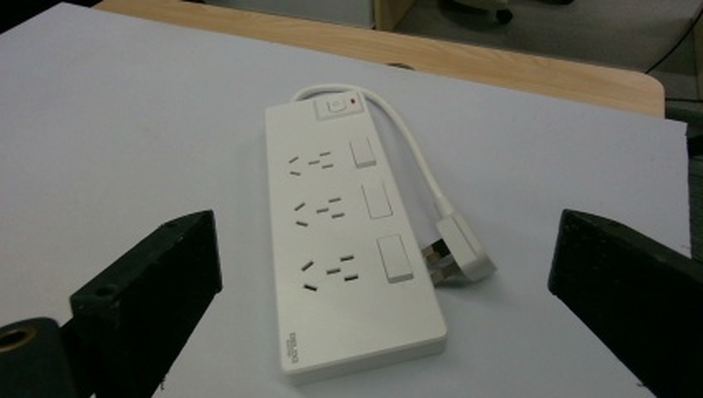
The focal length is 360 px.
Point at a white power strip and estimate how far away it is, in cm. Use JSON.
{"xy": [360, 312], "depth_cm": 18.8}
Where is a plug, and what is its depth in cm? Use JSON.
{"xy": [458, 244], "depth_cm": 19.8}
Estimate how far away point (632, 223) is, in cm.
23.2
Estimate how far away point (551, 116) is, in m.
0.300
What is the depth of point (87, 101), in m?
0.383
